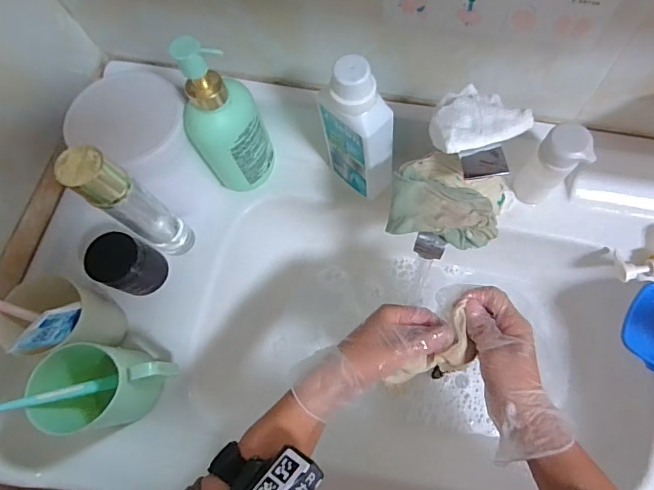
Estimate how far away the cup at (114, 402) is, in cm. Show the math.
Endpoints: (23, 394), (178, 369)
Real size: about 15.4 cm
Size in pixels = sqrt((178 - 23)^2 + (394 - 369)^2) = 157 px
Focal length: about 440 px
Distance from the camera = focal length * real size / size in pixels = 440 * 15.4 / 157 = 43.2 cm
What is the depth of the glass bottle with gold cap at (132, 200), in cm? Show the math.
Endpoints: (59, 154), (192, 245)
Real size: about 16.2 cm
Size in pixels = sqrt((192 - 59)^2 + (245 - 154)^2) = 161 px
Distance from the camera = focal length * real size / size in pixels = 440 * 16.2 / 161 = 44.3 cm
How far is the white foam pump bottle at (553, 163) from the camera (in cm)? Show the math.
Endpoints: (512, 191), (589, 131)
Real size: about 11.1 cm
Size in pixels = sqrt((589 - 512)^2 + (191 - 131)^2) = 98 px
Distance from the camera = focal length * real size / size in pixels = 440 * 11.1 / 98 = 49.8 cm
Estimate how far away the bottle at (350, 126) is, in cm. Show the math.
Endpoints: (345, 55), (373, 199)
Real size: about 15.4 cm
Size in pixels = sqrt((373 - 345)^2 + (199 - 55)^2) = 147 px
Distance from the camera = focal length * real size / size in pixels = 440 * 15.4 / 147 = 46.1 cm
